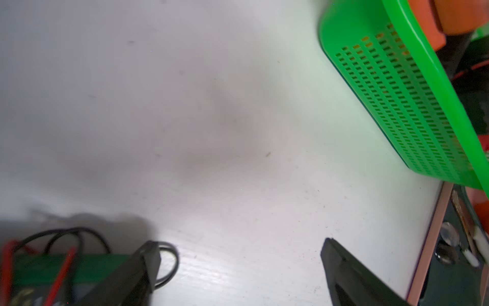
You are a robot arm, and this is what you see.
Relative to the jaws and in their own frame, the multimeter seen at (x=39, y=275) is 5 inches left, 1 inch down and 0 inches back.
